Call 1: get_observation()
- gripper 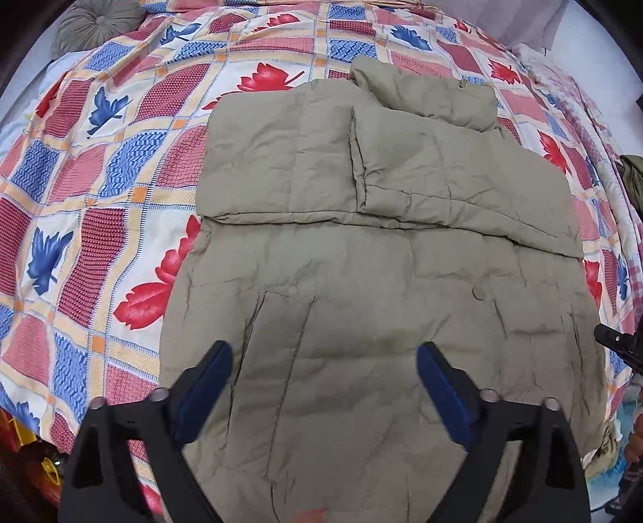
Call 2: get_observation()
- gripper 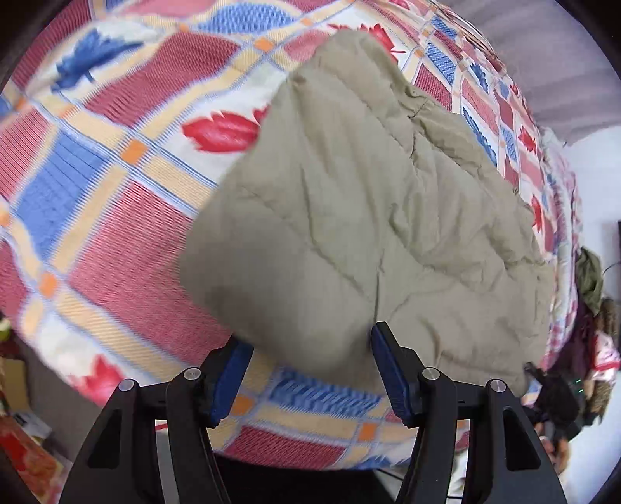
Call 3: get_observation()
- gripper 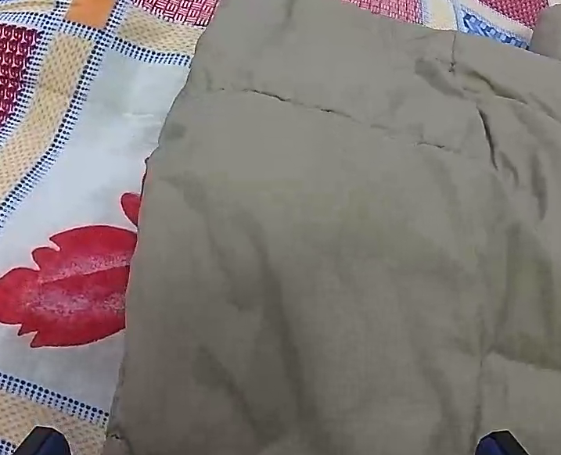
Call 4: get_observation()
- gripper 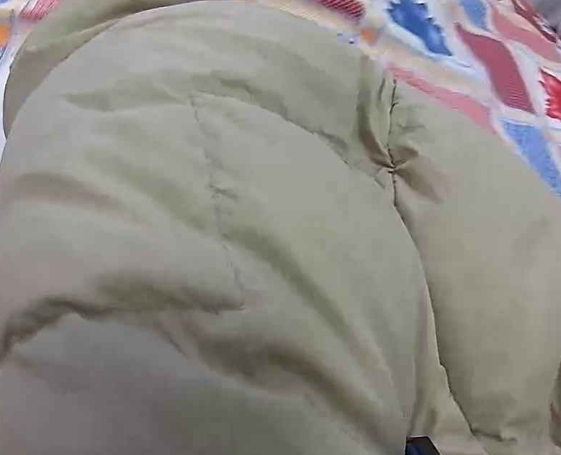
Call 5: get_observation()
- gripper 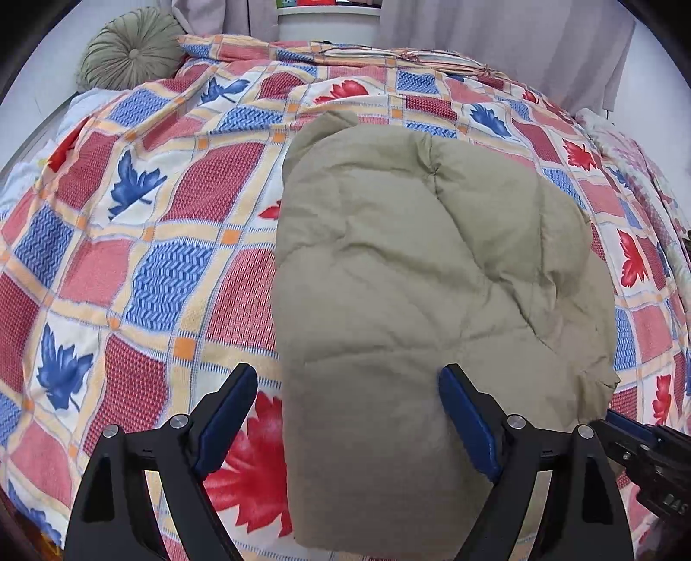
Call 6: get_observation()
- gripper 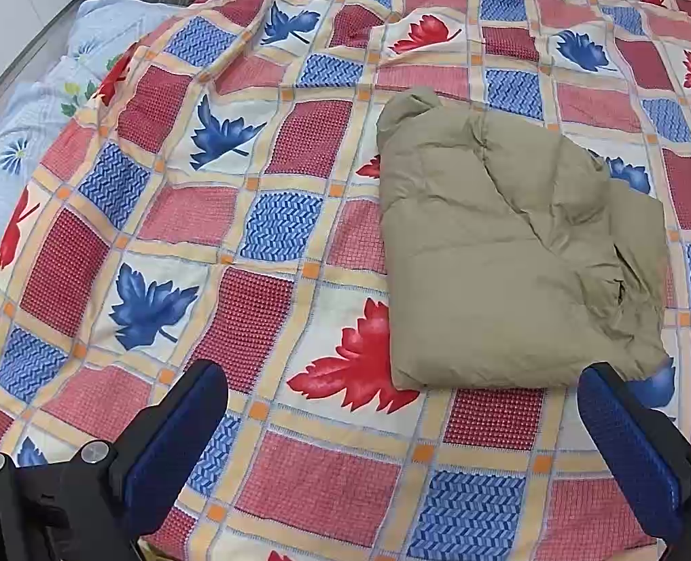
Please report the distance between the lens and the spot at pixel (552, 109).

56.9 cm

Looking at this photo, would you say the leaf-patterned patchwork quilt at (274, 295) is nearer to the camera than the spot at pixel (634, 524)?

No

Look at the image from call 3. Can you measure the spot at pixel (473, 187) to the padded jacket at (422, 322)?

4.8 cm

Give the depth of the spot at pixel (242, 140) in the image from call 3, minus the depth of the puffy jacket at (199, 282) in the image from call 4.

5.9 cm

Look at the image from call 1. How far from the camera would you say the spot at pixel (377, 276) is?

19.3 cm

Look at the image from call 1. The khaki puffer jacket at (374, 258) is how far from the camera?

19.9 cm

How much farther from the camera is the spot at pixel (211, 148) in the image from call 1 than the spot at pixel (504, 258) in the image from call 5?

7.0 cm

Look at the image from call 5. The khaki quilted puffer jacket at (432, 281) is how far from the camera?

13.3 cm

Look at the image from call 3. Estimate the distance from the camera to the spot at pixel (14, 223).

16.3 cm

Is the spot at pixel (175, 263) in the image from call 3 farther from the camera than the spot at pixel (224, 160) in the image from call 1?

No

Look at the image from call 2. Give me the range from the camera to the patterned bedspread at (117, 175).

12.0 cm

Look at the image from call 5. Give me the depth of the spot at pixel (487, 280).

13.5 cm

